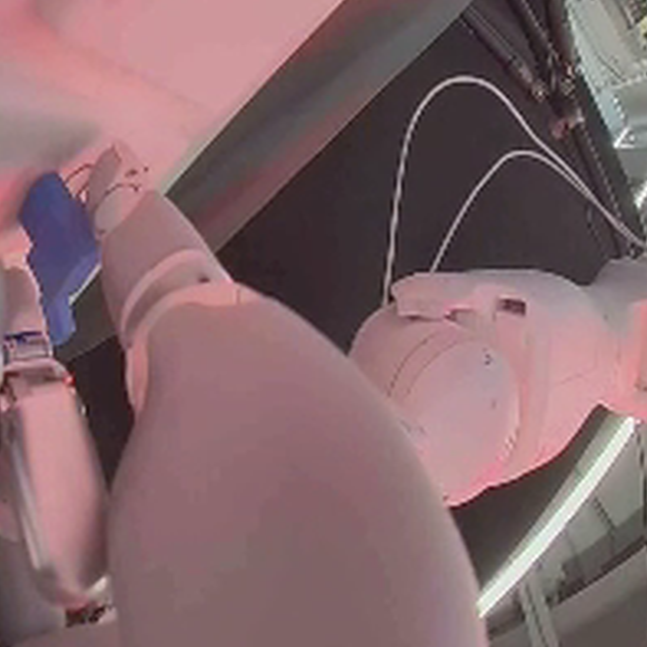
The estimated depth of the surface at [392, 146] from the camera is 65 cm.
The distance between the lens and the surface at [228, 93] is 19 cm.
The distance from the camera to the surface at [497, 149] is 69 cm.
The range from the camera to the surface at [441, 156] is 67 cm.
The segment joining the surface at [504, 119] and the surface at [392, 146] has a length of 20 cm.
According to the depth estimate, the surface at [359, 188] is 65 cm from the camera.
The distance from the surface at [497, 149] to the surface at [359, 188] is 24 cm.
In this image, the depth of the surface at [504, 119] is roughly 68 cm.
